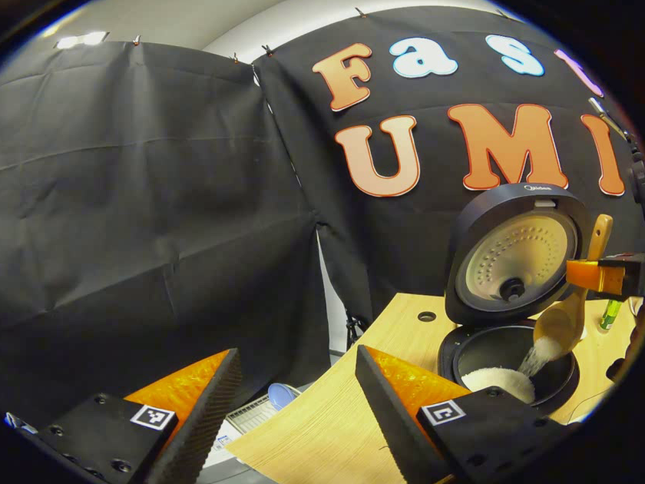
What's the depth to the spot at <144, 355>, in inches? 17.2
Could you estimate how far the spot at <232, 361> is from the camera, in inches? 4.7
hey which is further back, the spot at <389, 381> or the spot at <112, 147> spot at <112, 147>
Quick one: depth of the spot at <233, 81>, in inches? 31.3
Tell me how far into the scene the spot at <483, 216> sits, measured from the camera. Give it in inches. 9.1
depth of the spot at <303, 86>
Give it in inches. 34.4
